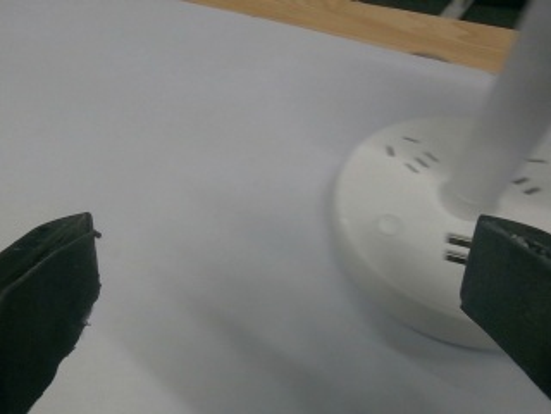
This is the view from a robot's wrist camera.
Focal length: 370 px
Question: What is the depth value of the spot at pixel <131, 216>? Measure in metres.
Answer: 0.215 metres

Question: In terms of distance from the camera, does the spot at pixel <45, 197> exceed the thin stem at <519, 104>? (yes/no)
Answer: yes

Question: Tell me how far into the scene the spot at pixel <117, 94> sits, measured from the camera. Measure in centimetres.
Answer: 28.6 centimetres

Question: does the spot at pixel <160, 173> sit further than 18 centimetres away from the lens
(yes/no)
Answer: yes

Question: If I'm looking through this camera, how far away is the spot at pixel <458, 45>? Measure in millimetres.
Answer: 332 millimetres

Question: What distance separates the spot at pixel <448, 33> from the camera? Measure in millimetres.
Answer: 343 millimetres

